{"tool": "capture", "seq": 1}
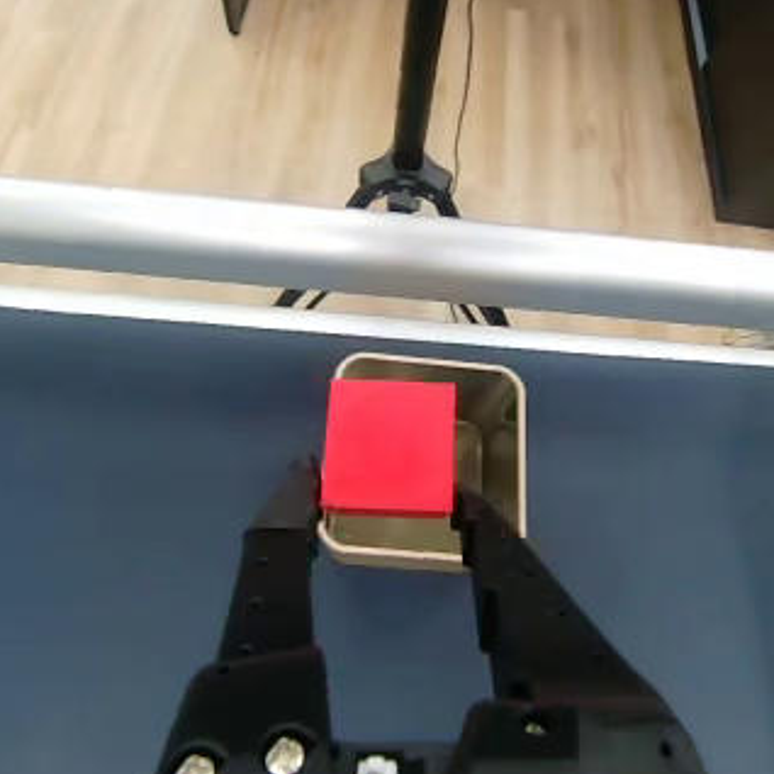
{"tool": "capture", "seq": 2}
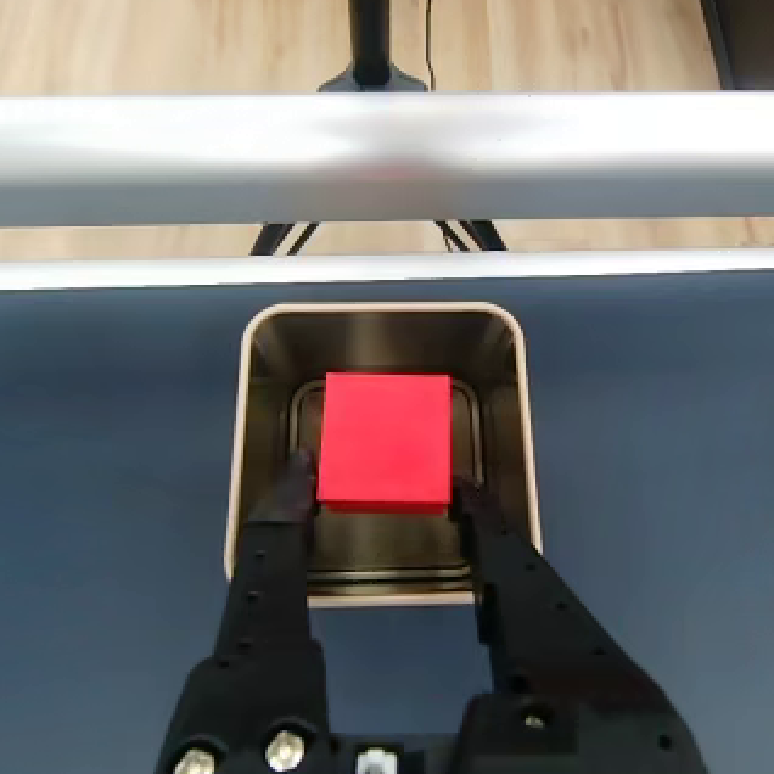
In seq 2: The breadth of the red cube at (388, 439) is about 0.032m.
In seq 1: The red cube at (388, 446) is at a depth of 0.150m.
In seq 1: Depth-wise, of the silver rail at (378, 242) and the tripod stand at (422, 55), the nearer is the silver rail.
